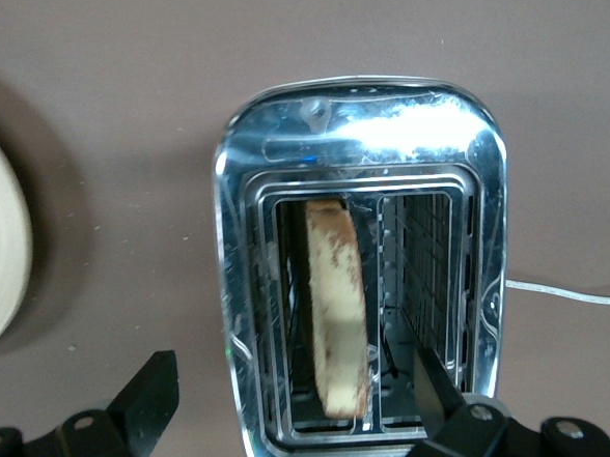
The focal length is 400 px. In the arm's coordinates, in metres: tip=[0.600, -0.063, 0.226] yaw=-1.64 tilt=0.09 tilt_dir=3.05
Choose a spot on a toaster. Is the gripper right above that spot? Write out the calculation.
Toaster: pixel (407, 150)
Where the gripper would land: (303, 291)
Gap right in the image ≈ 0.052 m
Gap up in the image ≈ 0.080 m
Image right, in the arm's axes = (cos(yaw), sin(yaw)) = (cos(-1.64), sin(-1.64)) = (-0.069, -0.998)
Image up, in the arm's axes = (-sin(yaw), cos(yaw)) = (0.998, -0.069)
Move = gap right * image right + gap up * image up = 0.052 * (-0.069, -0.998) + 0.080 * (0.998, -0.069) = (0.076, -0.057) m
Target = tip + move = (0.600, -0.063) + (0.076, -0.057) = (0.676, -0.120) m
Length of the move = sqrt(0.076^2 + (-0.057)^2) = 0.095 m
Lined up (within 0.02 m)? 0.095 >= 0.02, so no
